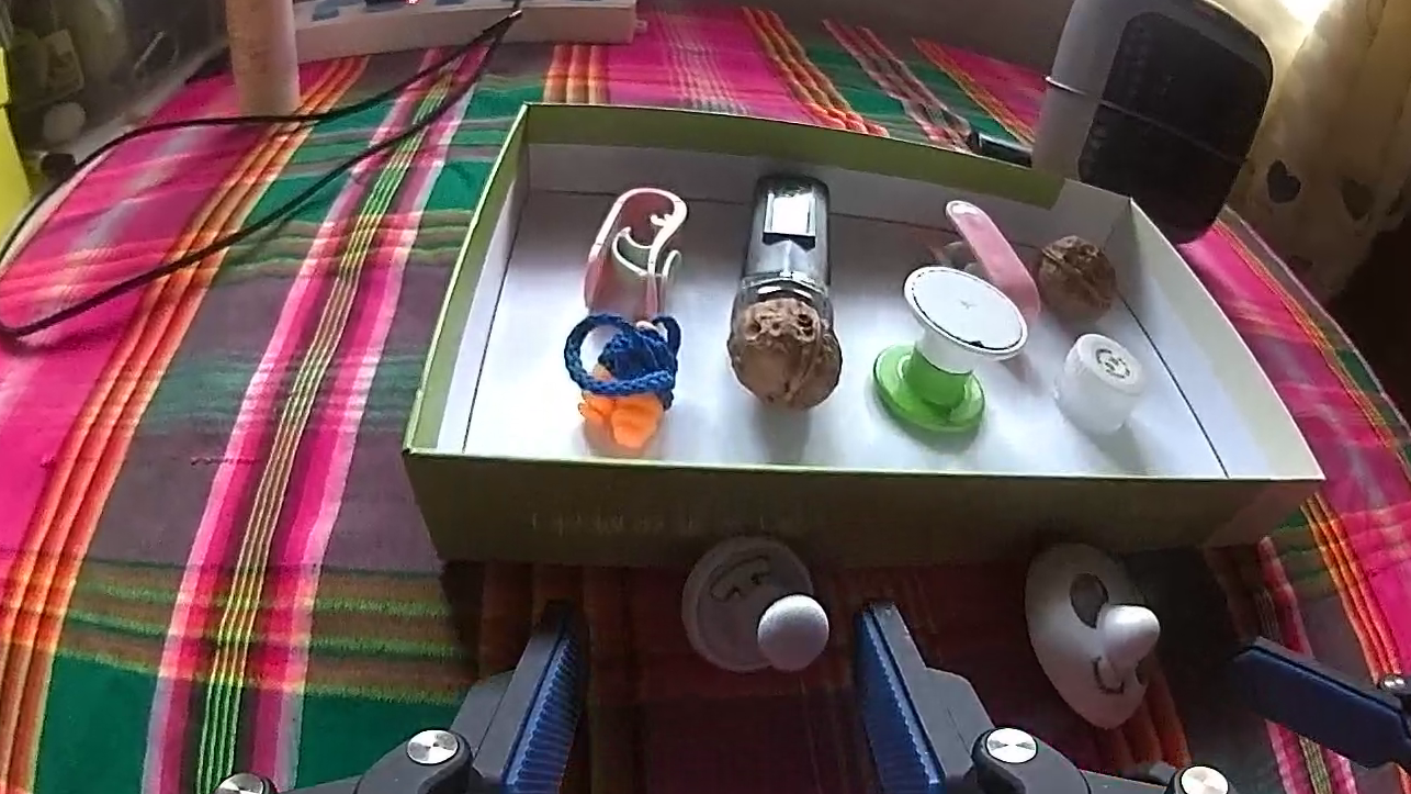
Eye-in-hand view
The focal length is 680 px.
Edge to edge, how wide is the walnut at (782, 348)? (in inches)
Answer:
about 1.1 inches
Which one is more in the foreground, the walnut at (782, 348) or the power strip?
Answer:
the walnut
